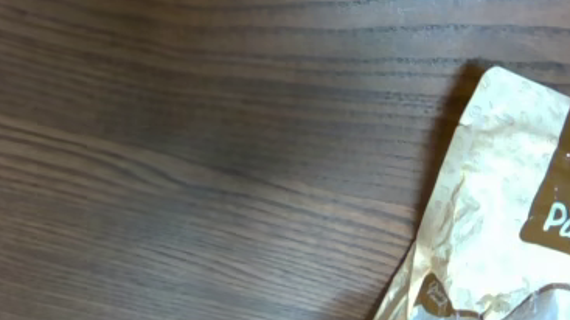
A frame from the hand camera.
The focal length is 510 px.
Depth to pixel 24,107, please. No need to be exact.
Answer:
0.25 metres.
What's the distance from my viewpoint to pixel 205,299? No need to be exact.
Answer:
0.28 metres.
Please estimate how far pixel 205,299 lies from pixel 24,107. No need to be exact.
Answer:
0.14 metres.
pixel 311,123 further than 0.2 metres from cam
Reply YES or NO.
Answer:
YES.
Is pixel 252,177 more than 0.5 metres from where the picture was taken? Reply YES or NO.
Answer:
NO.
